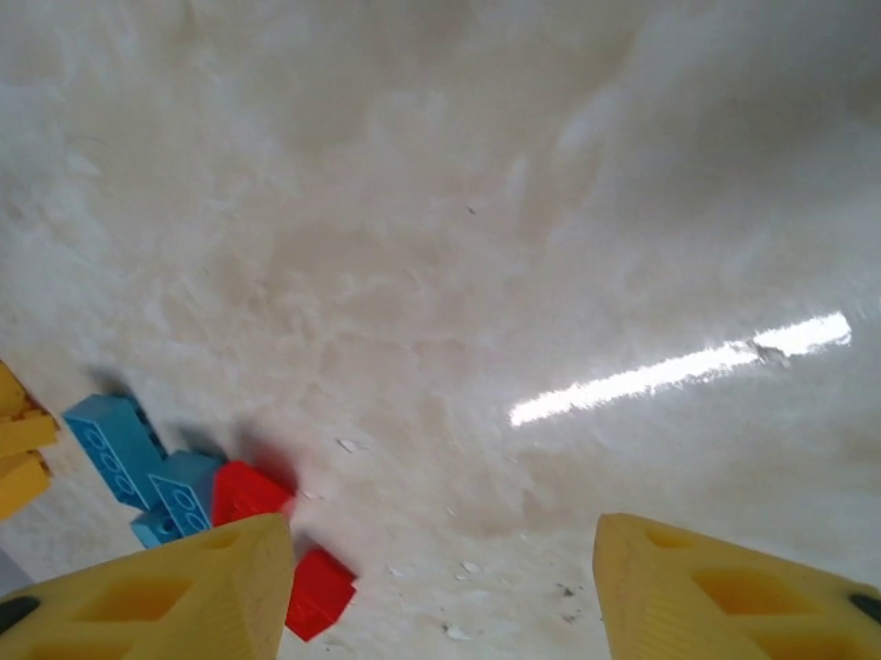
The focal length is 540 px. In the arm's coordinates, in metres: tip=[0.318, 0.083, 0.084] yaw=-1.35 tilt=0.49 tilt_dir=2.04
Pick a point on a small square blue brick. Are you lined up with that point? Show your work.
Small square blue brick: pixel (154, 525)
Going straight down, the gripper lands at: (567, 333)
Error right in the picture ~ -0.196 m
Error up in the picture ~ -0.159 m
Picture right, in the arm's axes = (cos(yaw), sin(yaw)) = (cos(-1.35), sin(-1.35)) = (0.219, -0.976)
Picture up, in the arm's axes = (-sin(yaw), cos(yaw)) = (0.976, 0.219)
Move = error right * picture right + error up * picture up = -0.196 * (0.219, -0.976) + (-0.159) * (0.976, 0.219) = (-0.198, 0.156) m
New position = tip + move = (0.318, 0.083) + (-0.198, 0.156) = (0.120, 0.239) m
Length of the move = sqrt((-0.198)**2 + 0.156**2) = 0.252 m
Lined up (within 0.02 m)? 0.252 >= 0.02, so no
